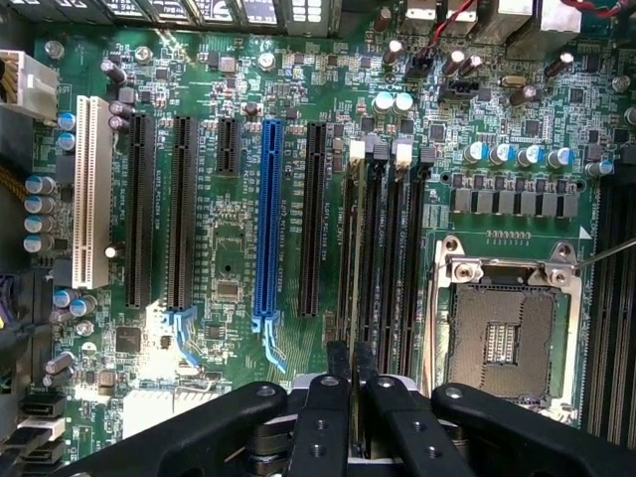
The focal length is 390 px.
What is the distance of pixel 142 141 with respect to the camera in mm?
175

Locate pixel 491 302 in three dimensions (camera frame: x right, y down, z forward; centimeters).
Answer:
(8.4, 2.9, 18.8)

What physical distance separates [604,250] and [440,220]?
80mm

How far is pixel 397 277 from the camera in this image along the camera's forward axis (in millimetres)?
187

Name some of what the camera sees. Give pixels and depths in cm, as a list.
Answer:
- white end latches (355, 150): 16.9 cm

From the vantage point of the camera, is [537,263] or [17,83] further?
[537,263]

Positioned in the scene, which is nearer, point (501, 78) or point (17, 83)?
point (17, 83)

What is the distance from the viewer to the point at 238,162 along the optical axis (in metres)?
0.18

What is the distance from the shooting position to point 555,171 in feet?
0.61

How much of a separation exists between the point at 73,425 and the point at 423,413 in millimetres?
181

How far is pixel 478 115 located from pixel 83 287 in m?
0.20

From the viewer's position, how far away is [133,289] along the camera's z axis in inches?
7.01

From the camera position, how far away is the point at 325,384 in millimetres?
109

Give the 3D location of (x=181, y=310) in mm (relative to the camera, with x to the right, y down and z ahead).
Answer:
(-62, 31, 180)

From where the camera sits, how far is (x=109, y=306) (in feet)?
0.61

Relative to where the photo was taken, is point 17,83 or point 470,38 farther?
point 470,38

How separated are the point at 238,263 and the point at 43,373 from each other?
0.346 ft

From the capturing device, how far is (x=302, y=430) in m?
0.08
